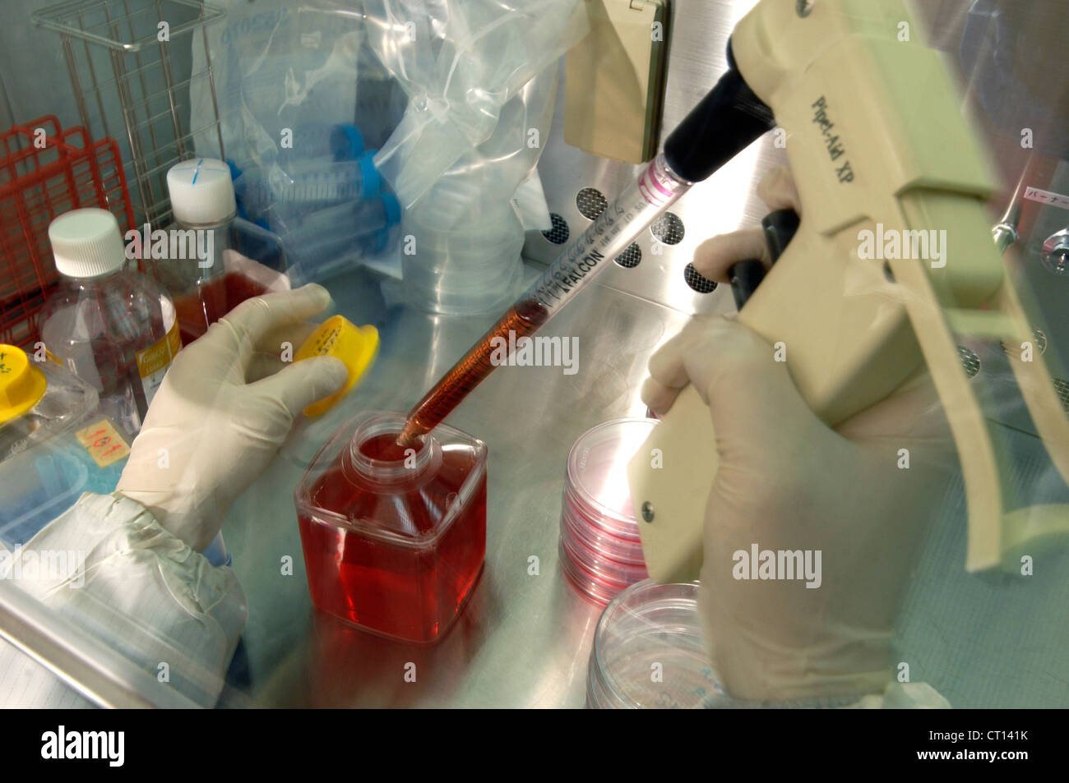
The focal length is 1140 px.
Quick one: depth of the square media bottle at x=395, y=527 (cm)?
51.9 centimetres
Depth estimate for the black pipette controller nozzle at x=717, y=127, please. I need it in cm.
42.9 centimetres
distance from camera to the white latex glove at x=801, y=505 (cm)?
38.1 centimetres
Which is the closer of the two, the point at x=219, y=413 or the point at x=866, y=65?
the point at x=866, y=65
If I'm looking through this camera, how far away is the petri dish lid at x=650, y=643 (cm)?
49.1 centimetres
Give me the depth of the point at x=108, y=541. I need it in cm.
49.5 centimetres
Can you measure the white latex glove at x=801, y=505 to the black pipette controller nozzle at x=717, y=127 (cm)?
14.8 centimetres
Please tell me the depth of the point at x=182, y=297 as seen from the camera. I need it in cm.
60.9 centimetres
